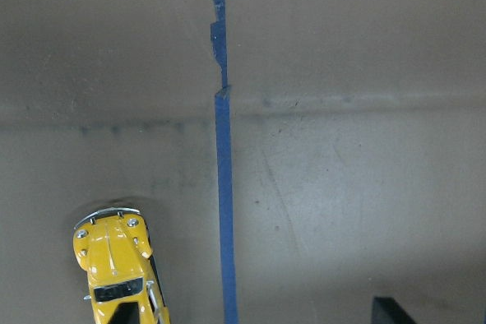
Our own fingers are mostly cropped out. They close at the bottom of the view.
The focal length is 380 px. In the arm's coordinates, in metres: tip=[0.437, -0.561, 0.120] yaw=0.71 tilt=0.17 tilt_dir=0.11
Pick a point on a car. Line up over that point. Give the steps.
Car: pixel (112, 247)
Spot straight below the gripper: (218, 221)
Gap right in the image ≈ -0.073 m
Gap up in the image ≈ -0.006 m
Image right, in the arm's axes = (cos(yaw), sin(yaw)) = (cos(0.71), sin(0.71)) = (0.758, 0.652)
Image up, in the arm's axes = (-sin(yaw), cos(yaw)) = (-0.652, 0.758)
Move = gap right × image right + gap up × image up = -0.073 × (0.758, 0.652) + (-0.006) × (-0.652, 0.758) = (-0.051, -0.052) m
Goal = tip + move = (0.437, -0.561) + (-0.051, -0.052) = (0.386, -0.613) m
Length of the move = √((-0.051)² + (-0.052)²) = 0.073 m
Lined up before moving (within 0.02 m)? 0.073 ≥ 0.02, so no
